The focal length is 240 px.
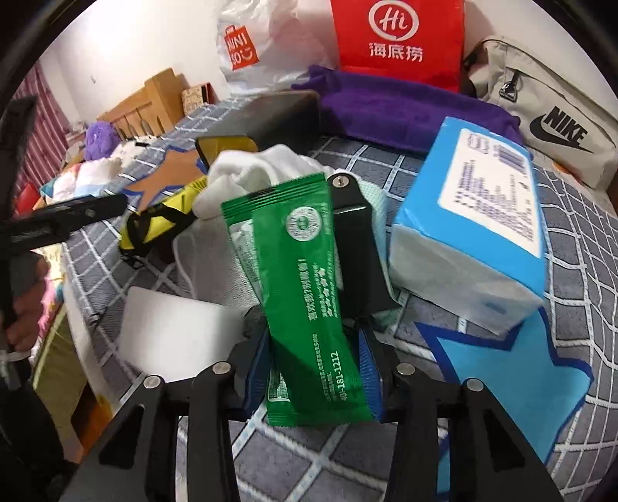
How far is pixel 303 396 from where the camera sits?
0.327ft

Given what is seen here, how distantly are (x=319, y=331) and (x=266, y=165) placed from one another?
3.71 inches

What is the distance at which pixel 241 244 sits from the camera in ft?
0.374

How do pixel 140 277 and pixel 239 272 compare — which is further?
pixel 140 277

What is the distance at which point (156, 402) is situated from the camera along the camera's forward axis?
0.052m

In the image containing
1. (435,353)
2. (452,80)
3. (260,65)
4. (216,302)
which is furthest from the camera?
(260,65)

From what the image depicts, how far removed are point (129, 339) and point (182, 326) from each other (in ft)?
0.158

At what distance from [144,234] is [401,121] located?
0.884ft

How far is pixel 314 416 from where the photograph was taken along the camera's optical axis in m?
0.097

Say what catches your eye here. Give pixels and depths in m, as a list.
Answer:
- blue tissue pack (475, 231): 0.092 m
- green packet (299, 293): 0.103 m
- black clip (353, 231): 0.127 m

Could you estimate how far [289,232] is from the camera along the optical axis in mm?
105

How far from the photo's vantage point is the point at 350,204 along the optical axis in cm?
13.4

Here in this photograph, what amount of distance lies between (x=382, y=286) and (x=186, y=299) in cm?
10.1

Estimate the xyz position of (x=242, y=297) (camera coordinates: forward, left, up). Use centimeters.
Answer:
(13.8, 4.3, -2.1)

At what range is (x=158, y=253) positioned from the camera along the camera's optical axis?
18.5 centimetres

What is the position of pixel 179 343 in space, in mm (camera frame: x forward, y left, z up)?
(100, 67, -40)

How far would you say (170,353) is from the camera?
9.9 centimetres

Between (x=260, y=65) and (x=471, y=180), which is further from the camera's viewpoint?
(x=260, y=65)
